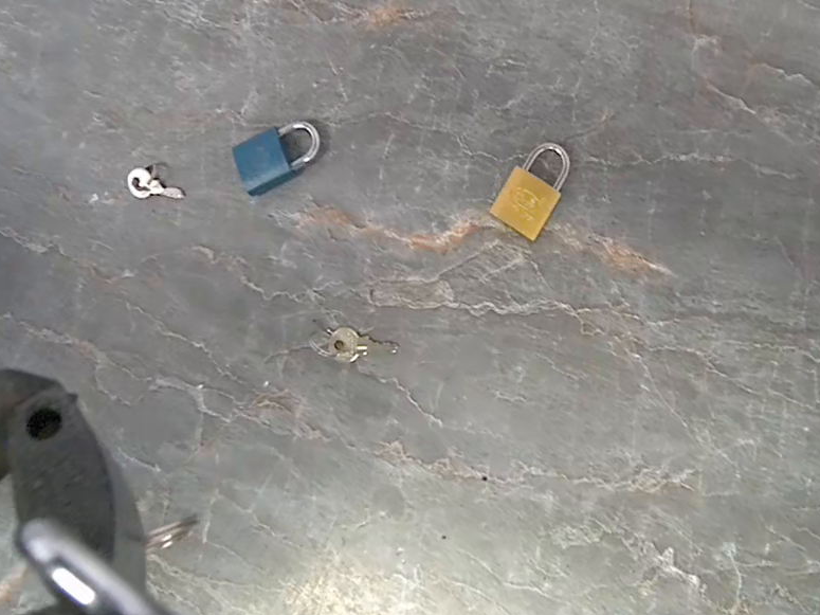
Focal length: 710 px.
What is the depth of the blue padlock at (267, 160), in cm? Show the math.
Real size ≈ 4.3 cm
Opposite edges: (239, 175), (319, 134)
Size in pixels = sqrt((319 - 239)^2 + (175 - 134)^2) = 90 px
Distance = focal length * real size / size in pixels = 710 * 4.3 / 90 = 33.9 cm
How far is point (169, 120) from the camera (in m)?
0.371
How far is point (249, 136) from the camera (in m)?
0.362
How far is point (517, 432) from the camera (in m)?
0.318
